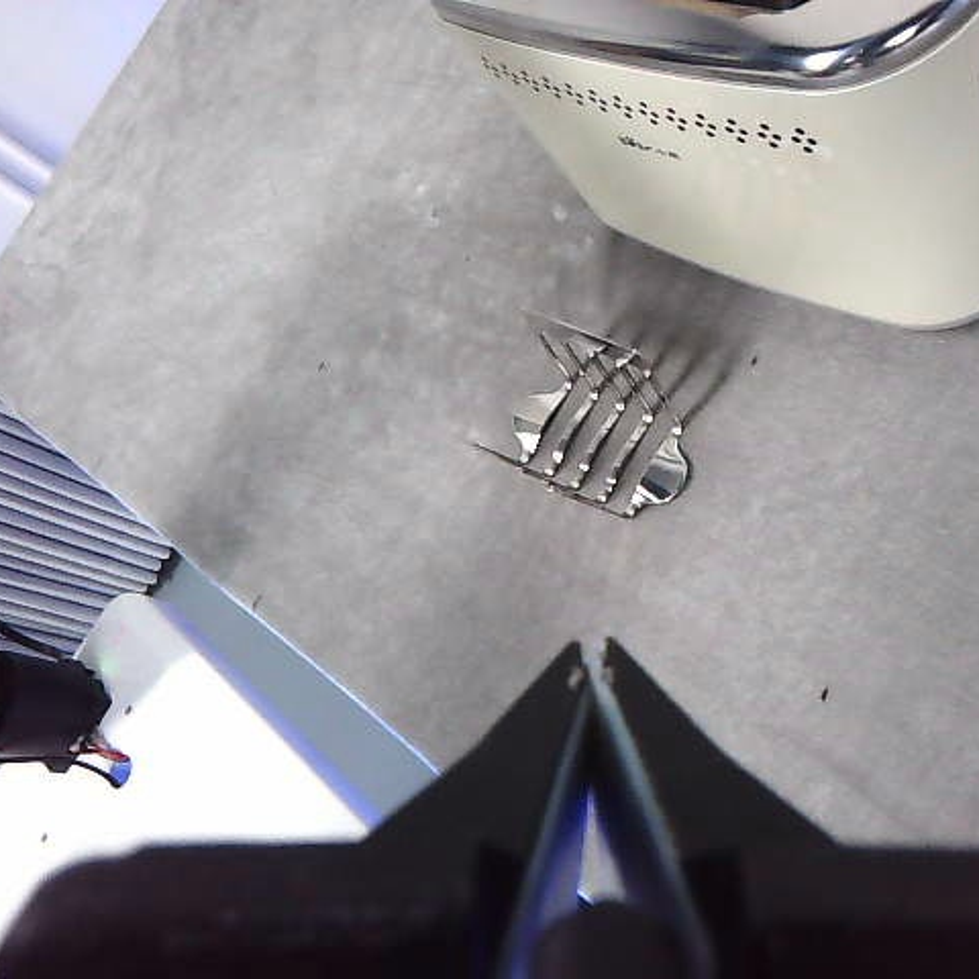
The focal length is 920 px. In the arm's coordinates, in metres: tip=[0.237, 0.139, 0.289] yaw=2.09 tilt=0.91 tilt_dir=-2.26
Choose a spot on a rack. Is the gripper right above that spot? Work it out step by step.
Rack: pixel (596, 427)
Going straight down, the gripper lands at: (896, 867)
Offset right in the picture ~ -0.122 m
Offset up in the picture ~ 0.215 m
Picture right, in the arm's axes = (cos(yaw), sin(yaw)) = (cos(2.09), sin(2.09)) = (-0.496, 0.868)
Picture up, in the arm's axes = (-sin(yaw), cos(yaw)) = (-0.868, -0.496)
Move = offset right * picture right + offset up * picture up = -0.122 * (-0.496, 0.868) + 0.215 * (-0.868, -0.496) = (-0.126, -0.213) m
Goal = tip + move = (0.237, 0.139) + (-0.126, -0.213) = (0.111, -0.074) m
Length of the move = sqrt((-0.126)**2 + (-0.213)**2) = 0.247 m
Lined up (within 0.02 m)? 0.247 >= 0.02, so no
